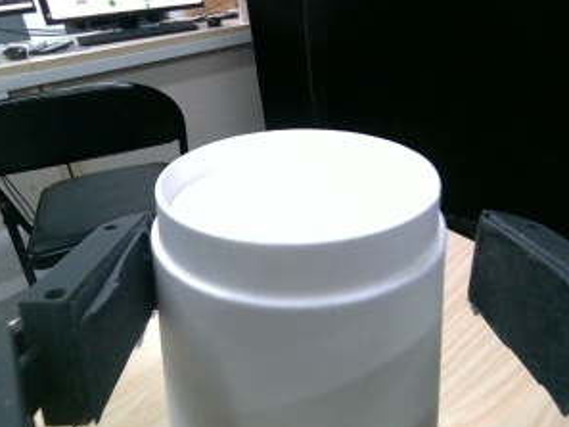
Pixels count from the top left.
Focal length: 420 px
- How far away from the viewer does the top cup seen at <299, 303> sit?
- Maybe 0.068 m.
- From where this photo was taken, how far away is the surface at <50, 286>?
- Close to 0.067 m.
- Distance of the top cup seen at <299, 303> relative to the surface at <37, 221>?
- The distance is about 1.153 m.
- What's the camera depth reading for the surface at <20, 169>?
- Roughly 0.870 m.
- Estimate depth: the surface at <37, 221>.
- I'd estimate 1.034 m.
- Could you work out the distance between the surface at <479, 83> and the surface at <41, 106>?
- Roughly 0.913 m.
